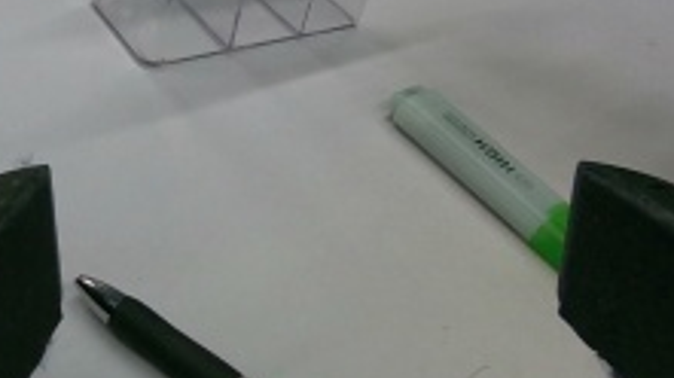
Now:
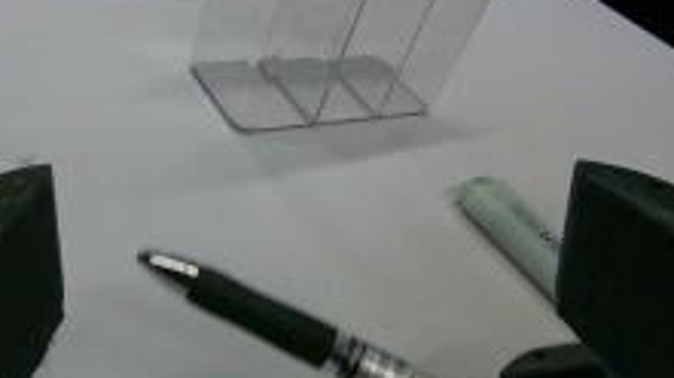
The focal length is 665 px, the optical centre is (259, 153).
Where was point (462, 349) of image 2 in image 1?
[395, 270]
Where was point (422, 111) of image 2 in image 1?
[349, 24]
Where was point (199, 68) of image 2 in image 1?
[100, 2]
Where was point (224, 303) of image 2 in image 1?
moved
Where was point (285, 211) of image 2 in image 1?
[201, 147]
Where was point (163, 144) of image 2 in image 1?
[64, 90]
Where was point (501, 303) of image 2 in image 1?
[437, 218]
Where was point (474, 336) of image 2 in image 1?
[408, 256]
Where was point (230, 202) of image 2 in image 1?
[140, 144]
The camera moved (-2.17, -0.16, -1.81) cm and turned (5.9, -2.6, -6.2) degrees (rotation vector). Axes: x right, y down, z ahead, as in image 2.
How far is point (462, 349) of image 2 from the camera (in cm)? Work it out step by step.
In image 1: (395, 270)
Lens distortion: small
Corrected for the turn = (395, 270) rotated by (-5.9, 2.6, 6.2) degrees = (413, 360)
Disparity in x = 413 - 462 = -49 px
Pixels from centre = 413 - 259 = 154 px
Depth = (focal length * move right - pixels from centre * move ahead) / disparity = (665 * (-2.17) - 154 * (-1.81)) / (-49) = (-1443.05 - (-278.74)) / (-49) = -1164.31 / (-49) = 23.8 cm
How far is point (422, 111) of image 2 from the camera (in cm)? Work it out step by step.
In image 1: (349, 24)
Lens distortion: small
Corrected for the turn = (349, 24) rotated by (-5.9, 2.6, 6.2) degrees = (388, 105)
Disparity in x = 388 - 422 = -34 px
Pixels from centre = 388 - 259 = 129 px
Depth = (focal length * move right - pixels from centre * move ahead) / disparity = (665 * (-2.17) - 129 * (-1.81)) / (-34) = (-1443.05 - (-233.49)) / (-34) = -1209.56 / (-34) = 35.6 cm
